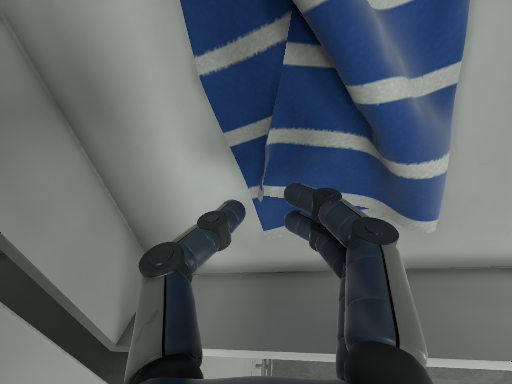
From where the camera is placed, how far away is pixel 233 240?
20.5 cm

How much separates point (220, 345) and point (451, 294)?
0.690 feet

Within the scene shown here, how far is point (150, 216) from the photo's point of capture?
0.654 ft

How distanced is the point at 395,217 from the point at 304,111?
109 mm

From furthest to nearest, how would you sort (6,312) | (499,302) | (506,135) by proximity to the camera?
(499,302) → (506,135) → (6,312)

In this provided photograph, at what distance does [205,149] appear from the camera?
0.16 metres

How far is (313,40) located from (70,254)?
230mm

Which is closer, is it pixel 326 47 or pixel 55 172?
pixel 326 47

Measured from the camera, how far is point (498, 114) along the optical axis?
127mm

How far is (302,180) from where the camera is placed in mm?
161

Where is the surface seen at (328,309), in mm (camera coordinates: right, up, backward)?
(67, -109, -180)

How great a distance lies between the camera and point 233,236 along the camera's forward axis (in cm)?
20.2

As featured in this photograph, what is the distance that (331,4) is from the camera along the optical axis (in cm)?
8.3

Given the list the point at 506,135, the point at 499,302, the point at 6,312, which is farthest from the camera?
the point at 499,302

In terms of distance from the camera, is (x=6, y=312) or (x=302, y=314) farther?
(x=302, y=314)

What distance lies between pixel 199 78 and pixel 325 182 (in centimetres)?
12.2

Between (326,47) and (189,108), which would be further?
(189,108)

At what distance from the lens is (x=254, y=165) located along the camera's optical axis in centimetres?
15.9

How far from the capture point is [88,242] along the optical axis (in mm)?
166

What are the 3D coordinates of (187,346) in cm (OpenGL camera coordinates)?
(-1.8, -4.1, -5.2)

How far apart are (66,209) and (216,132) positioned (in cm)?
13.2

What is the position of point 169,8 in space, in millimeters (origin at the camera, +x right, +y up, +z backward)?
(-52, 110, -116)

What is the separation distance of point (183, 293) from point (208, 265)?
0.17 m
